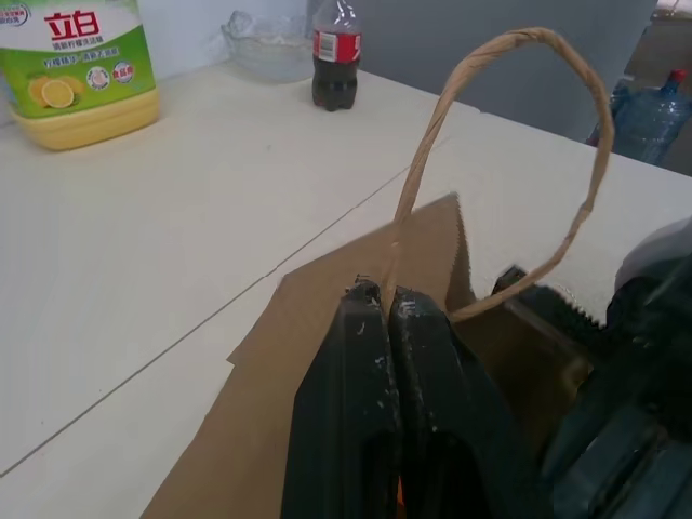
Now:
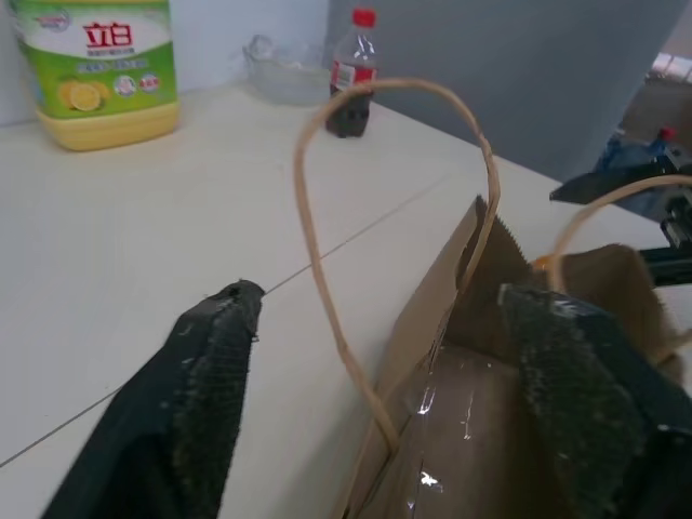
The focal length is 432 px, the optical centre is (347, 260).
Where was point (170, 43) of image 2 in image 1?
[140, 28]
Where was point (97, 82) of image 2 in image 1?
[68, 76]
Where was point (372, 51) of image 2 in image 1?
[353, 15]
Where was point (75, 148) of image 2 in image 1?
[55, 148]
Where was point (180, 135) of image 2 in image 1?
[163, 124]
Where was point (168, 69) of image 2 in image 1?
[141, 56]
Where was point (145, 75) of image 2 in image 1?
[117, 64]
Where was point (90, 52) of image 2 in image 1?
[56, 45]
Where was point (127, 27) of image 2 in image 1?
[91, 14]
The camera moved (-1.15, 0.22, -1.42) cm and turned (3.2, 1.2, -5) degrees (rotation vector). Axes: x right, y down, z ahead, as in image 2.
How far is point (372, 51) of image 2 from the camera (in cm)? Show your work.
Same point in image 1: (353, 15)
Lens distortion: small
With the camera's turn undone = (353, 15) rotated by (-3.2, -1.2, 5) degrees = (364, 47)
Parallax in x = 364 − 372 = -8 px, too small to triangulate
Depth by eye ≈ 56.2 cm
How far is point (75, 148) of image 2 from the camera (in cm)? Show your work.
Same point in image 1: (55, 148)
Lens distortion: small
With the camera's turn undone = (55, 148) rotated by (-3.2, -1.2, 5) degrees = (56, 147)
Parallax in x = 56 − 75 = -19 px
Pixels from centre = 56 − 347 = -291 px
Depth = (focal length × move right − pixels from centre × move ahead) ÷ parallax = (432 × (-1.15) − (-291) × (-1.42)) ÷ (-19) = (-496.8 − 413.22) ÷ (-19) = -910.02 ÷ (-19) = 47.9 cm
